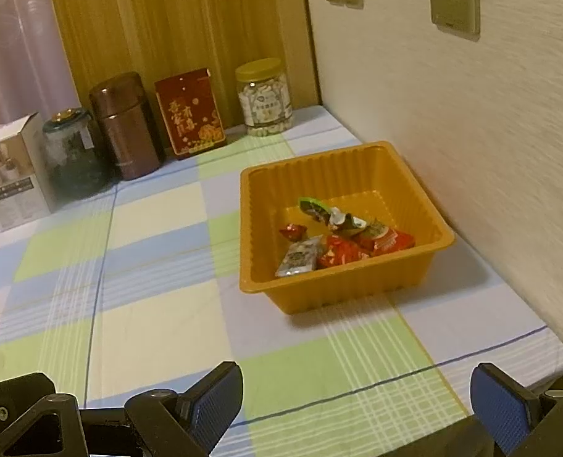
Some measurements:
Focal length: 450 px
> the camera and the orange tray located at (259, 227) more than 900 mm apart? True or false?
false
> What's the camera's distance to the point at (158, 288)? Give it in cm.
57.3
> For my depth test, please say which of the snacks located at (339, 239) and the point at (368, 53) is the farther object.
point at (368, 53)
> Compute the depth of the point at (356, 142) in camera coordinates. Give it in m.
0.809
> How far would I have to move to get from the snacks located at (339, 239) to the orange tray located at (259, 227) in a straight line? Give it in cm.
9.7
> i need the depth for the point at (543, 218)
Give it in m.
0.363
